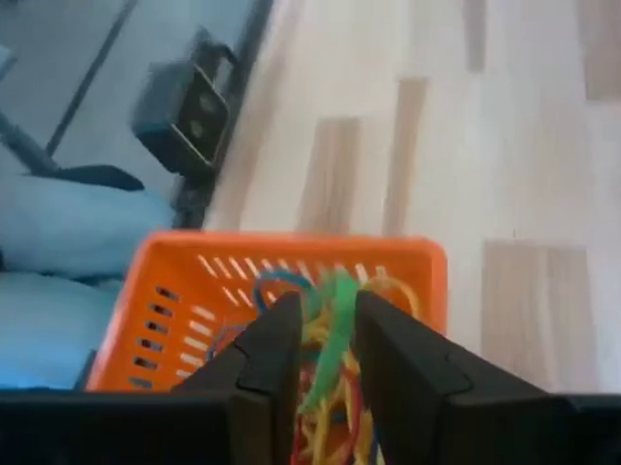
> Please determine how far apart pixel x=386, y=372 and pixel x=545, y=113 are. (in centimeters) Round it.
18 centimeters
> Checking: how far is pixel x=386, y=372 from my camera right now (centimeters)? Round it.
8 centimeters
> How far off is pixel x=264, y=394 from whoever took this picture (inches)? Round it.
2 inches
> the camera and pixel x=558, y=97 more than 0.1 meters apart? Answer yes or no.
Yes
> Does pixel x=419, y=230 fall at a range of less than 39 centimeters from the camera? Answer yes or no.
Yes
